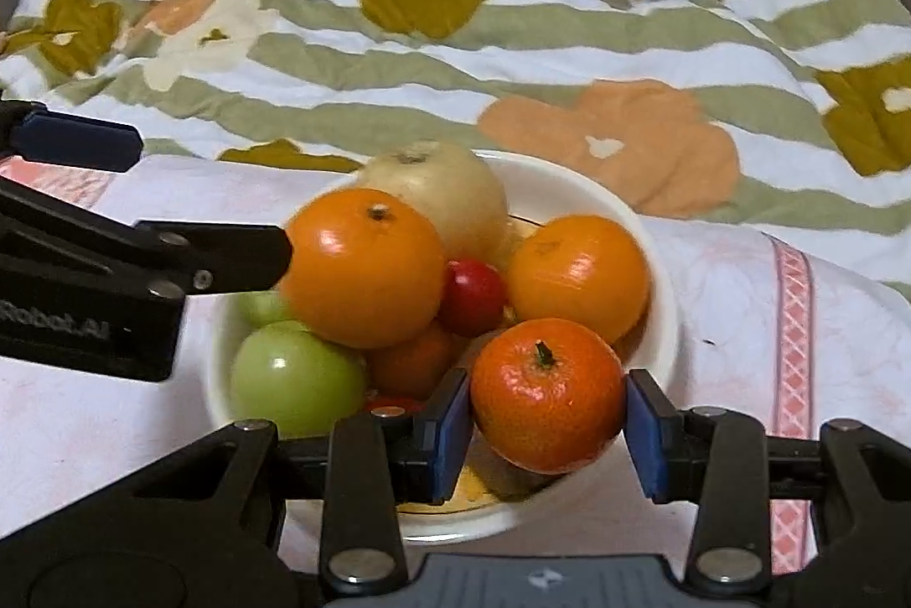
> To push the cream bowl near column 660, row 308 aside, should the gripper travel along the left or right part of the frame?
Right
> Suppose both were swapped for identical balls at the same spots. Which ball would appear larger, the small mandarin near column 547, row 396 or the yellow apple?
The small mandarin
